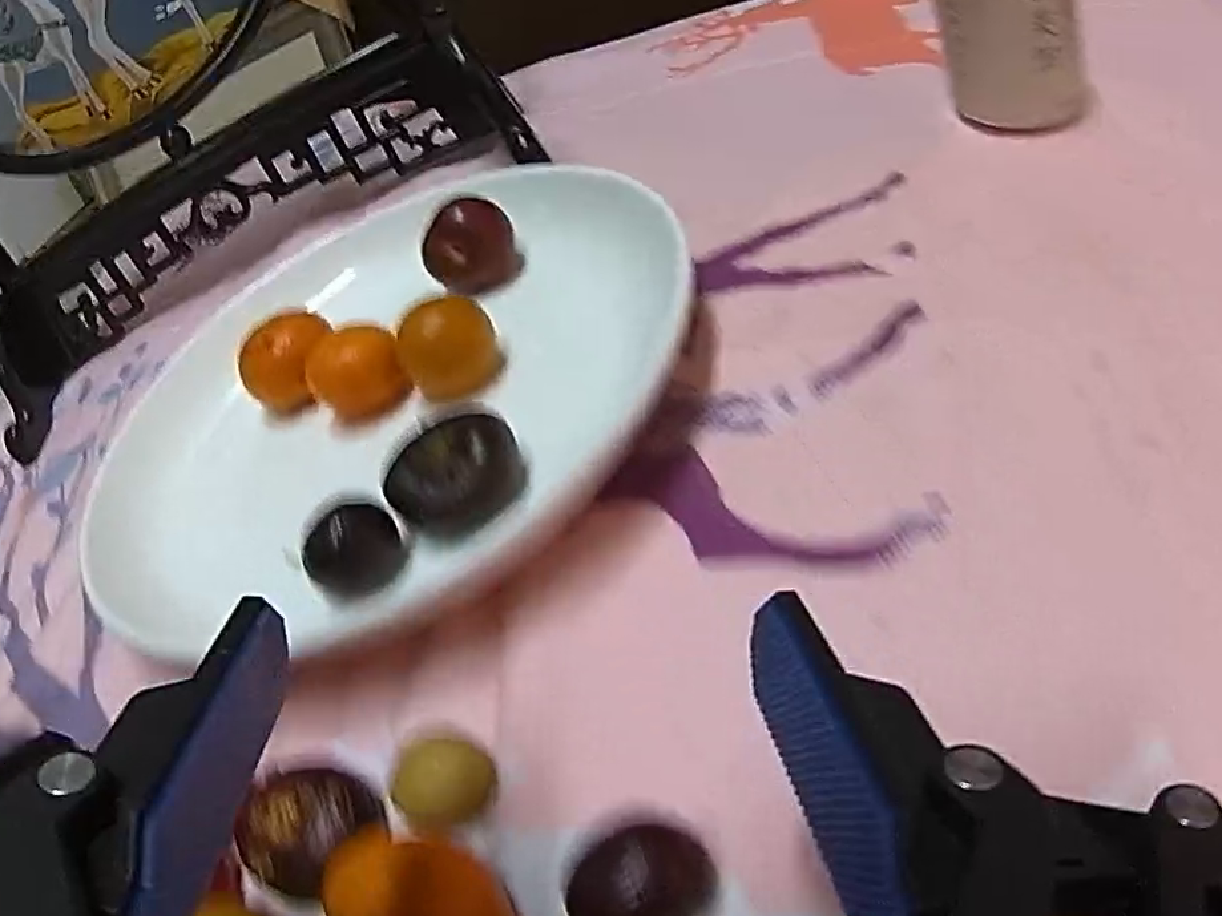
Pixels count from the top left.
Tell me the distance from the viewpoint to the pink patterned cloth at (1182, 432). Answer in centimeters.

16.3 centimeters

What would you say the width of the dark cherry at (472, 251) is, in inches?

1.5 inches

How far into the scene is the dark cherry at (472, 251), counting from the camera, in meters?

0.333 meters

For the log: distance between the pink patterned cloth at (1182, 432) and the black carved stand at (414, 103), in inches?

17.2 inches

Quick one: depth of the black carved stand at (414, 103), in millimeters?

474 millimeters

